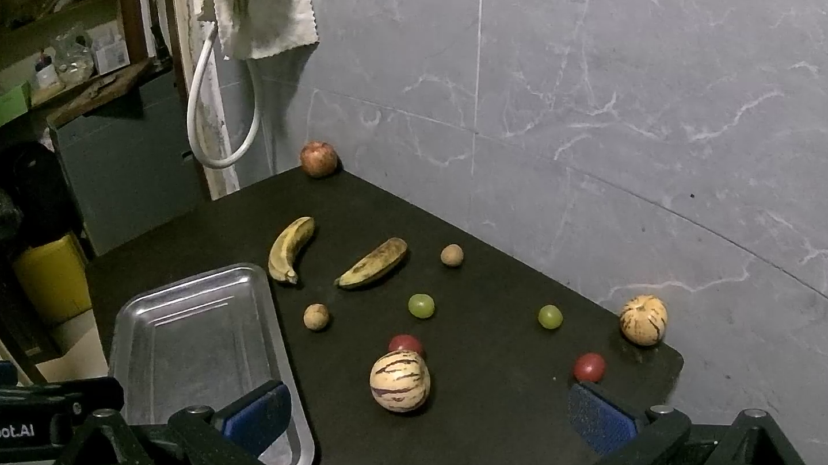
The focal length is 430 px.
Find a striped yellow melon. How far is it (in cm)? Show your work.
Location: (400, 378)
Opposite edges: (392, 352), (407, 411)
Size in pixels = √((407 - 392)² + (411 - 352)²) = 61 px
Actual size ≈ 5.1 cm
Depth = focal length × actual size / size in pixels = 430 × 5.1 / 61 = 36.0 cm
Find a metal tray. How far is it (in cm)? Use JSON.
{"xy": [199, 339], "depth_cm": 42.7}
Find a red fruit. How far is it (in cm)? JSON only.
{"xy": [589, 368], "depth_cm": 37.8}
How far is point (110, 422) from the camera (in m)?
0.070
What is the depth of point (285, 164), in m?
0.920
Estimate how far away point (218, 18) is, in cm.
53.3
